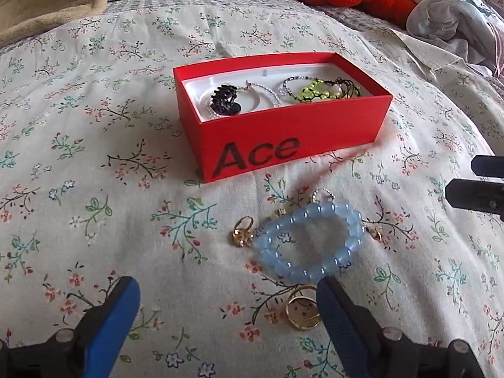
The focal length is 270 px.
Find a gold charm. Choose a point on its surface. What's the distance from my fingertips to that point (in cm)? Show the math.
Where the fingertips would meet: at (225, 280), depth: about 13.1 cm
Gold charm: at (241, 234), depth: about 18.2 cm
Ahead = object depth - fingertip depth = 18.2 - 13.1 = 5.1 cm
Right of the fingertips: about 1.1 cm
Down from the fingertips: about -1.9 cm
Total distance = sqrt(ahead^2 + right^2 + down^2) = sqrt(5.1^2 + 1.1^2 + (-1.9)^2) = 5.6 cm
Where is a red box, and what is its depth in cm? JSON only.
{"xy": [234, 145], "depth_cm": 18.3}
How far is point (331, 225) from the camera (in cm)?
18.1
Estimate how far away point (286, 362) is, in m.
0.128
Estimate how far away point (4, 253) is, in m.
0.150
